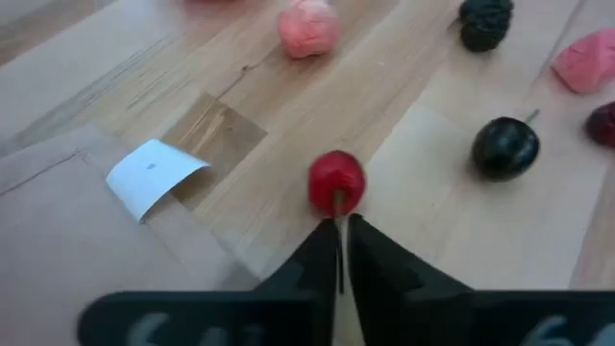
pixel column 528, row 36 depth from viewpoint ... 0.186 m
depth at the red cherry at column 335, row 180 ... 0.115 m
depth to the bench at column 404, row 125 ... 0.152 m
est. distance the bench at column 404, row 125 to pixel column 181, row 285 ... 0.119 m
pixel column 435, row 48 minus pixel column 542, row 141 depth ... 0.026 m
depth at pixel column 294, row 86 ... 0.159 m
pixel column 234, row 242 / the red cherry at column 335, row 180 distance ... 0.046 m
